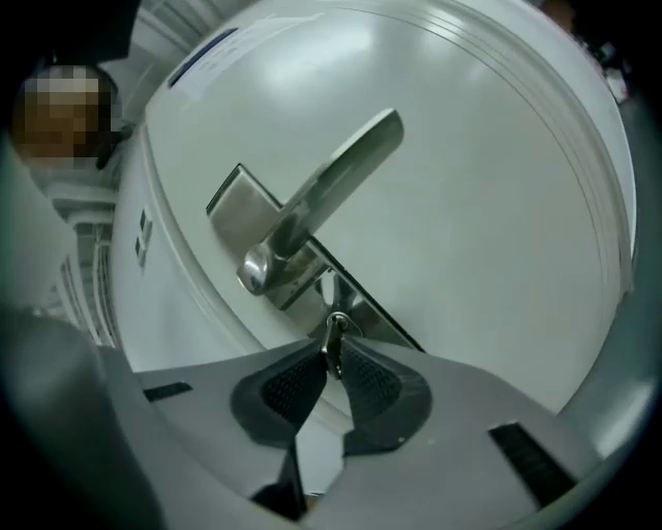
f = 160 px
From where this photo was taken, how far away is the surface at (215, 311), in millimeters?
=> roughly 228 mm
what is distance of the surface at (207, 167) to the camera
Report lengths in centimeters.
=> roughly 16.1 cm
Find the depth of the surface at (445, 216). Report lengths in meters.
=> roughly 0.124 m
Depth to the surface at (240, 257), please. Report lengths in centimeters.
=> roughly 15.6 cm
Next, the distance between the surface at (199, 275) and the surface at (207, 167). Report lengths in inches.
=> roughly 7.1 in
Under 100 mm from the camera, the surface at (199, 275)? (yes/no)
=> no
